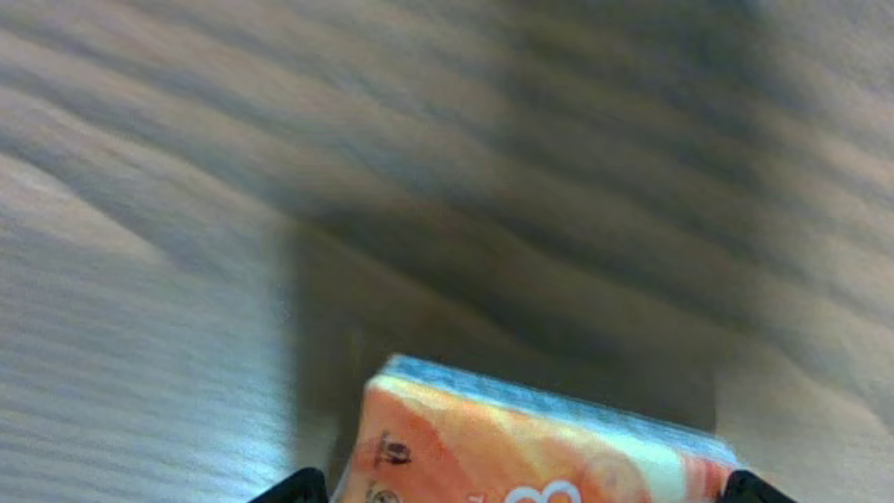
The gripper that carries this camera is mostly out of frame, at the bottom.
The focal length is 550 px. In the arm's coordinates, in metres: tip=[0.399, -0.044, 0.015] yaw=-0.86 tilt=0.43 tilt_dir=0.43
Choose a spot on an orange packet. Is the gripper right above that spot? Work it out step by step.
Orange packet: pixel (524, 498)
Where the gripper would land: (513, 501)
Offset right in the image: about 0.001 m
Offset up in the image: about 0.000 m
Image right, in the arm's axes = (cos(yaw), sin(yaw)) = (cos(-0.86), sin(-0.86)) = (0.652, -0.758)
Image up, in the arm's axes = (-sin(yaw), cos(yaw)) = (0.758, 0.652)
Move = offset right * image right + offset up * image up = 0.001 * (0.652, -0.758) + 0.000 * (0.758, 0.652) = (0.001, -0.001) m
Target = tip + move = (0.399, -0.044) + (0.001, -0.001) = (0.400, -0.045) m
Distance to move = sqrt(0.001^2 + (-0.001)^2) = 0.001 m
Lined up (within 0.02 m)? 0.001 < 0.02, so yes
